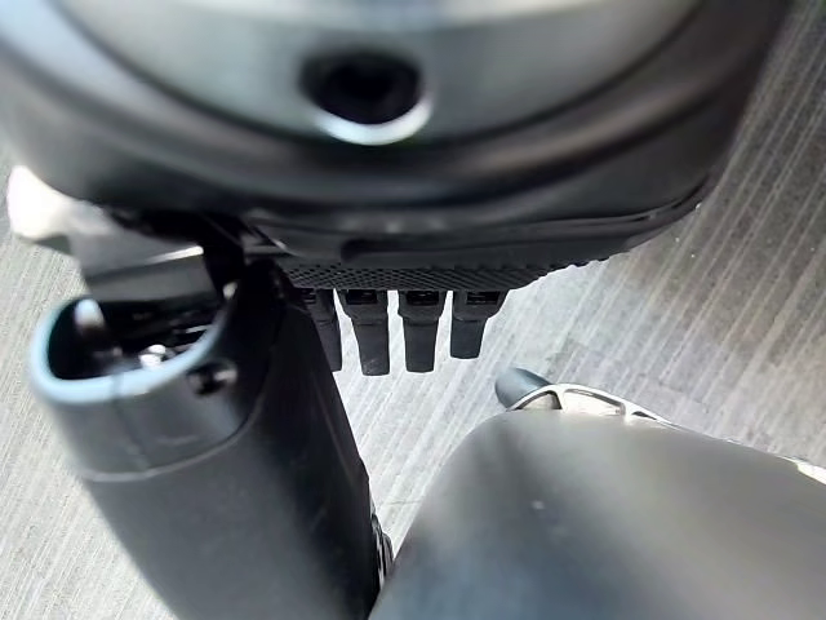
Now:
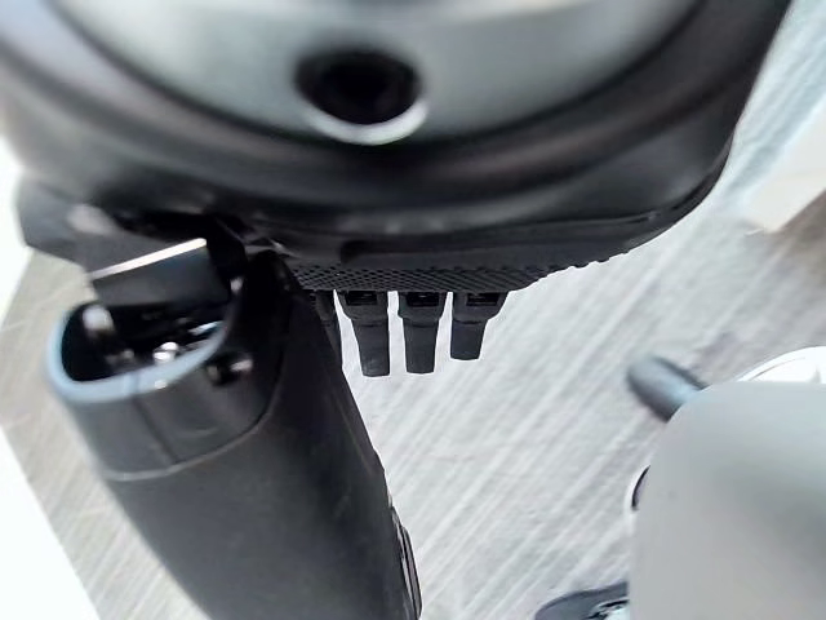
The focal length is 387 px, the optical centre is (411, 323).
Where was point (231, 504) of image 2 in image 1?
moved
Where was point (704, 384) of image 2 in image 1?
hidden
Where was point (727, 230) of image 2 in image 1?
hidden
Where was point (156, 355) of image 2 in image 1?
moved
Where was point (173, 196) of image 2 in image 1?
on the gripper
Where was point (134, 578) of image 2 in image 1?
out of view
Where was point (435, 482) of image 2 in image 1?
hidden
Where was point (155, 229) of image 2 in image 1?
on the gripper
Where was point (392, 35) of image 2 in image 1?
moved
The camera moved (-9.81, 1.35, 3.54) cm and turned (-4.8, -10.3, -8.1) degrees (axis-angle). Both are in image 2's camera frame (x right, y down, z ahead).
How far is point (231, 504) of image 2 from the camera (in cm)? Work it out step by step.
Same point in image 1: it moved, so can't triangulate
Estimated depth ≈ 5.7 cm
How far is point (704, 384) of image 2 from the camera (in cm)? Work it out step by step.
Same point in image 1: hidden, so can't triangulate
Estimated depth ≈ 54.0 cm
